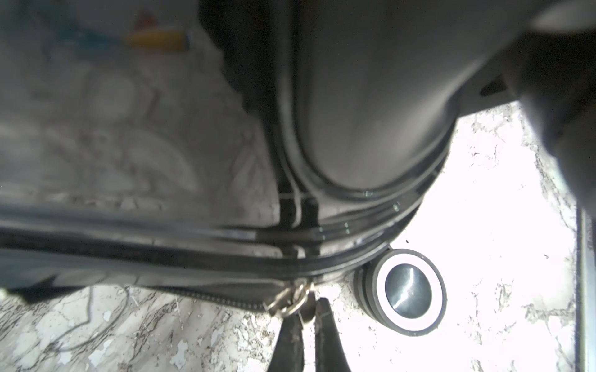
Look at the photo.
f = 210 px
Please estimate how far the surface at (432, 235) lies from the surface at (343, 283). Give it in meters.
About 0.106 meters, straight-line.
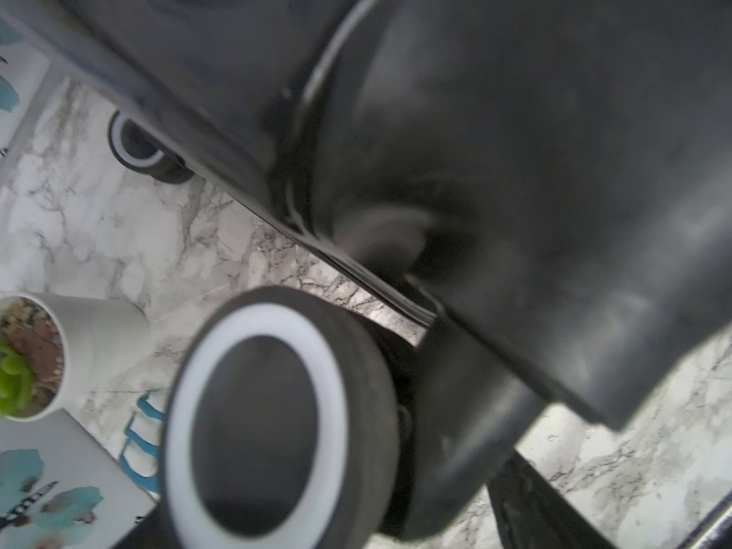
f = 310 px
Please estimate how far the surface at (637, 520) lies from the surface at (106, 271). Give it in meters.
About 0.527 meters, straight-line.
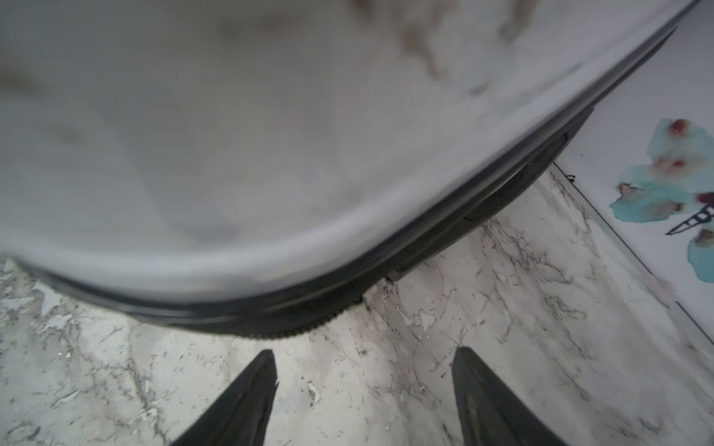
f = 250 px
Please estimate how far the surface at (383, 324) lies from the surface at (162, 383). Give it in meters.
About 0.144 meters, straight-line.
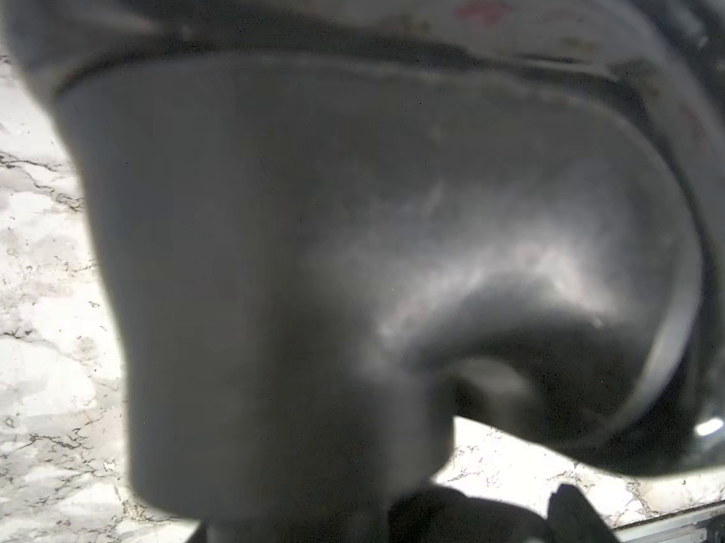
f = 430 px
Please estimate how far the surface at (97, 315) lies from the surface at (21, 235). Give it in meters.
About 0.064 meters, straight-line.
